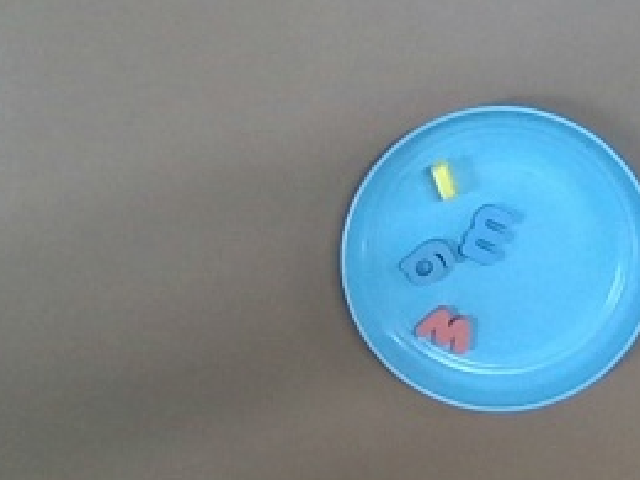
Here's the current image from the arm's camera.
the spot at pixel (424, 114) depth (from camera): 59.3cm
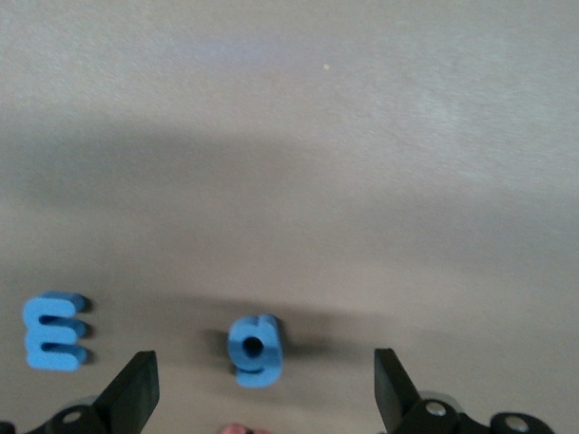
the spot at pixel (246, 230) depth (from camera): 16.5cm
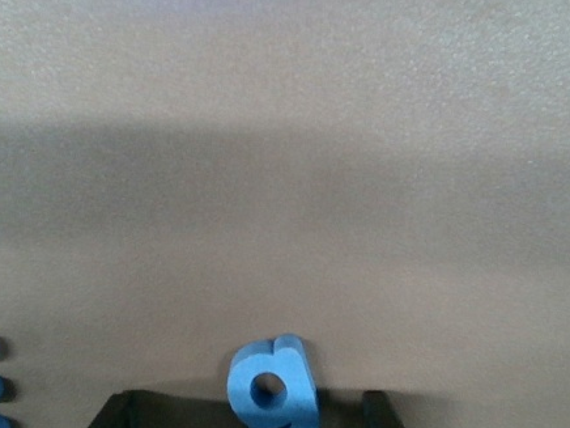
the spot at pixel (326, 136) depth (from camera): 13.3cm
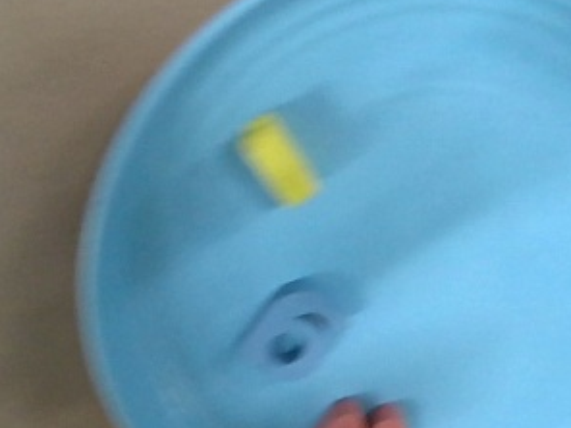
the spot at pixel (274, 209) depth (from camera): 21.4cm
